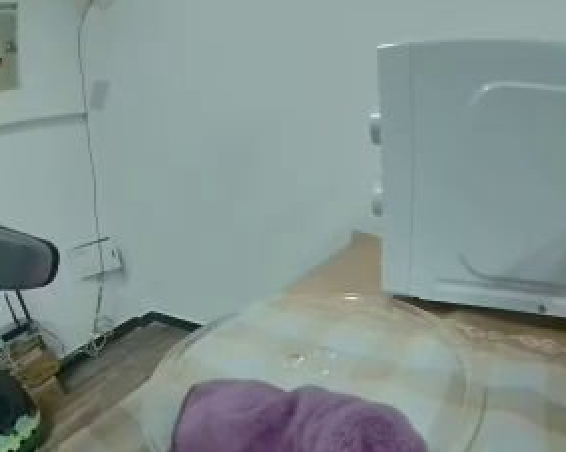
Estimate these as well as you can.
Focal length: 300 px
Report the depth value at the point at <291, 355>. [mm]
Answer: Maybe 236 mm.
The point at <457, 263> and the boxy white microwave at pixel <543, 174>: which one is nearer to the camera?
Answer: The closer one is the boxy white microwave at pixel <543, 174>.
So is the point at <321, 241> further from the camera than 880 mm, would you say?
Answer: Yes.
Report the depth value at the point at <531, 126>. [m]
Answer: I'd estimate 0.201 m.
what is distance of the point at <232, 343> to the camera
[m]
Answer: Estimated at 0.269 m.
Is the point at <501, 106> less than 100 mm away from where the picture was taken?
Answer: No.
